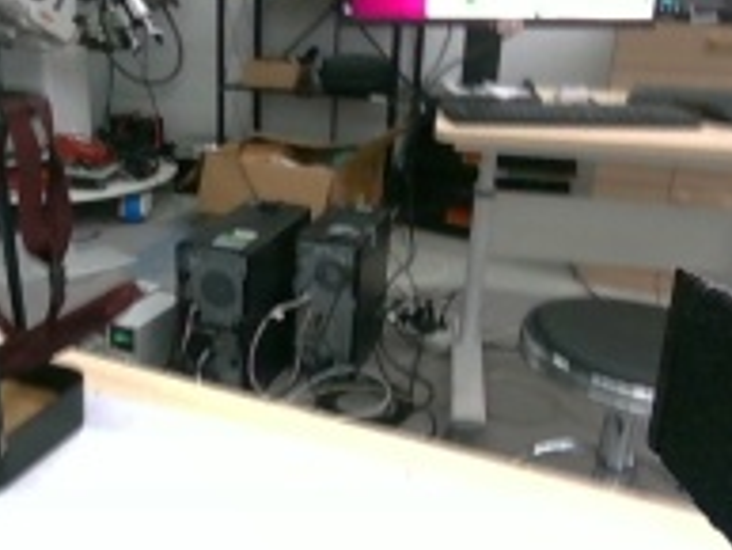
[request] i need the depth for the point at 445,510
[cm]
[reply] ~42 centimetres
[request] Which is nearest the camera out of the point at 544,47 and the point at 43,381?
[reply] the point at 43,381
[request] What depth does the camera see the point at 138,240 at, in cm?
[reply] ~286 centimetres
